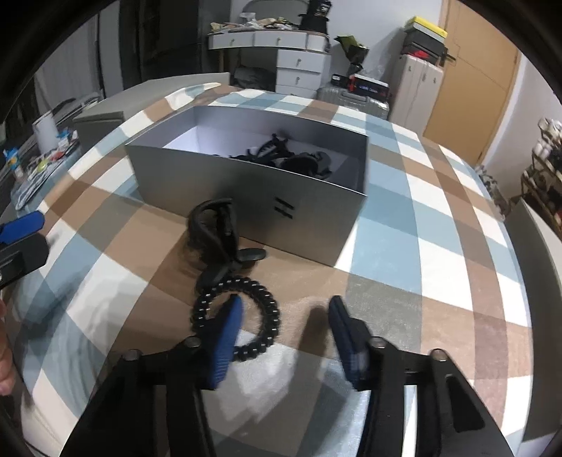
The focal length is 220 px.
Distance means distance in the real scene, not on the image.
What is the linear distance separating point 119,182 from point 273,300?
0.227m

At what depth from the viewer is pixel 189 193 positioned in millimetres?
142

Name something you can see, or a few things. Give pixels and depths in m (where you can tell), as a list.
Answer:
- black beaded bracelet [255, 296]
- checked tablecloth [439, 218]: 0.203 m

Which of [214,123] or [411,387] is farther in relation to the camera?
[214,123]

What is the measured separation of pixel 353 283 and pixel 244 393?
0.327 feet

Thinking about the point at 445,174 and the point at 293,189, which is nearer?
the point at 293,189

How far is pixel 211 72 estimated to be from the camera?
4.588 feet

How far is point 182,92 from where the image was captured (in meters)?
0.358

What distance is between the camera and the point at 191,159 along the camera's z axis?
117mm

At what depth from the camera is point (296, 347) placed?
0.114 meters

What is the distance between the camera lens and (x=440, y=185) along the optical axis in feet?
0.831

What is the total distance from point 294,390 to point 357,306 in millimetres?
67

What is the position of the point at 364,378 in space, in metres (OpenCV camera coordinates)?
(0.028, 0.048, 0.063)

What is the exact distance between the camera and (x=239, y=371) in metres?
0.102

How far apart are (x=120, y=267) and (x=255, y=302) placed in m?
0.110

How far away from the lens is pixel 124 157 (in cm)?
22.9

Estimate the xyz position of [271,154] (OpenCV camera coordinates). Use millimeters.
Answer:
(-13, -79, 180)

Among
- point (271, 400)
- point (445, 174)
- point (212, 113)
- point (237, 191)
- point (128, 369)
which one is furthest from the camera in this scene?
point (445, 174)
